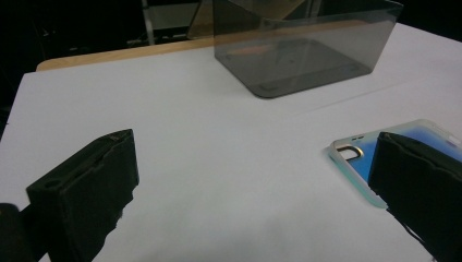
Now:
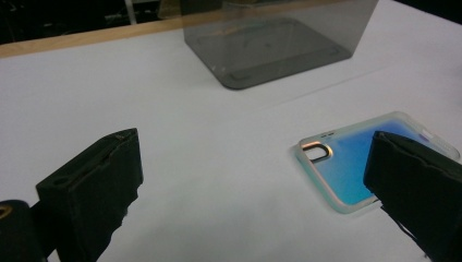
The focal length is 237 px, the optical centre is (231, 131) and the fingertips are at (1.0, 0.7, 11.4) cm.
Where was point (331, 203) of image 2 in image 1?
[369, 198]
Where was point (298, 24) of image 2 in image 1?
[318, 44]
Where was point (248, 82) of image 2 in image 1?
[278, 92]
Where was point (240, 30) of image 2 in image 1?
[268, 47]
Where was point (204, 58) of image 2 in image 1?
[234, 71]
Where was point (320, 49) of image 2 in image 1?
[342, 65]
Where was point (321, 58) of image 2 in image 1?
[344, 73]
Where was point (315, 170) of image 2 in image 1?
[350, 168]
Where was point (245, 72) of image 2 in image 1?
[274, 83]
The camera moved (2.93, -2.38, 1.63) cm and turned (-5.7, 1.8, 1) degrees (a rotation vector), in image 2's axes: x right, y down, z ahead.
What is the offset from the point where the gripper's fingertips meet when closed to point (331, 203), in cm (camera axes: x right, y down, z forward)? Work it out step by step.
Match in image 1: (369, 198)
Lens distortion: small
With the camera's turn undone = (369, 198) rotated by (5.7, -1.8, -1) degrees = (357, 170)
Disparity in y = 170 - 203 = -33 px
Pixels from centre = 170 - 131 = 39 px
Depth = (focal length · move down - pixels from centre · move ahead) / disparity = (237 · (-2.38) - 39 · 1.63) / (-33) = (-564.06 - 63.57) / (-33) = -627.63 / (-33) = 19.0 cm
Right of the camera = (x - centre x) · depth / focal length = (331 - 231) · 19.0 / 237 = 8.0 cm
Down from the camera = (y - centre y) · depth / focal length = (203 - 131) · 19.0 / 237 = 5.8 cm
From the fingertips = (right, down, depth) - fingertips = (8.0, 5.8, 19.0) - (1.0, 0.7, 11.4) = (7.0, 5.1, 7.6) cm
Would the fingertips close on that exact spot? no
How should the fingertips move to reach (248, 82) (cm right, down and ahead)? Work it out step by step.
Match in image 1: (278, 92)
Lens distortion: small
With the camera's turn undone = (278, 92) rotated by (5.7, -1.8, -1) degrees = (270, 67)
Disparity in x = 270 - 248 = 22 px
Pixels from centre = 270 - 231 = 39 px
Depth = (focal length · move right - pixels from centre · move ahead) / disparity = (237 · 2.93 - 39 · 1.63) / 22 = (694.41 - 63.57) / 22 = 630.84 / 22 = 28.7 cm
Right of the camera = (x - centre x) · depth / focal length = (248 - 231) · 28.7 / 237 = 2.1 cm
Down from the camera = (y - centre y) · depth / focal length = (82 - 131) · 28.7 / 237 = -5.9 cm
From the fingertips = (right, down, depth) - fingertips = (2.1, -5.9, 28.7) - (1.0, 0.7, 11.4) = (1.1, -6.6, 17.3) cm
Would the fingertips close on that exact spot? no
